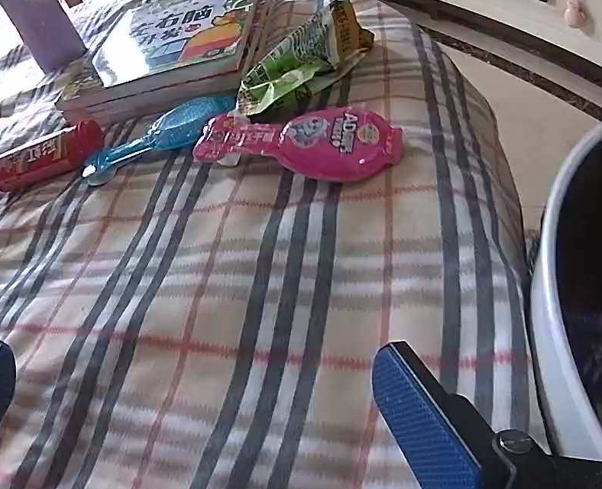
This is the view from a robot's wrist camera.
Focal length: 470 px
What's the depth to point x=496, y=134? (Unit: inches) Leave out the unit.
11.0
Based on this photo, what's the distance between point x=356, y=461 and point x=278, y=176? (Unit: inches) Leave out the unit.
5.8
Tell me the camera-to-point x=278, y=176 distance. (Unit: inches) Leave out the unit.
9.5
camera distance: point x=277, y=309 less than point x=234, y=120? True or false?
true
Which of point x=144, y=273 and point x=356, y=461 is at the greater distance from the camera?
point x=144, y=273
